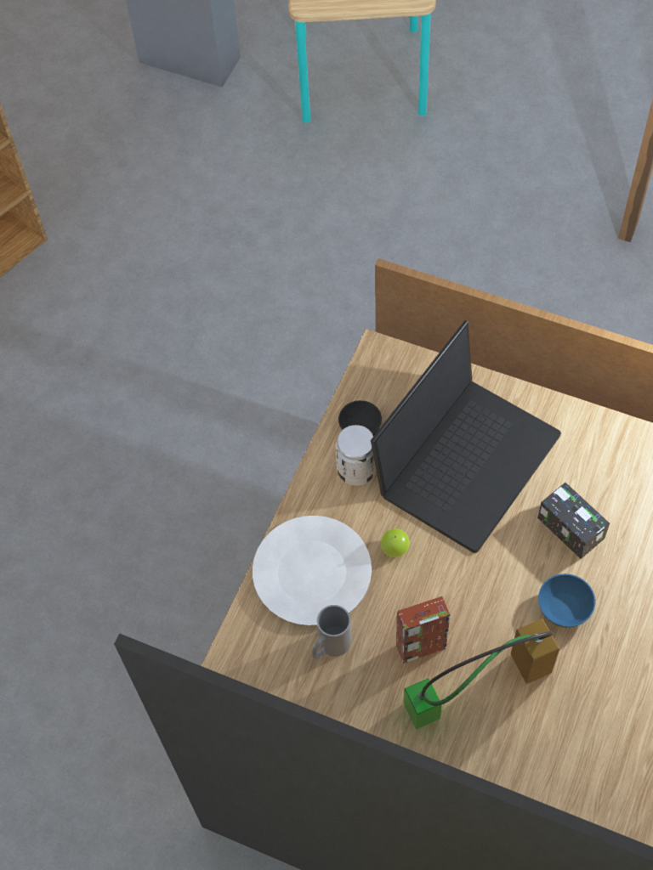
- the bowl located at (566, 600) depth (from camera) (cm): 275
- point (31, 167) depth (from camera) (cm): 434
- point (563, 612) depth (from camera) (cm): 274
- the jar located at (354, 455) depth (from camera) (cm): 280
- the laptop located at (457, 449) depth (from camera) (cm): 292
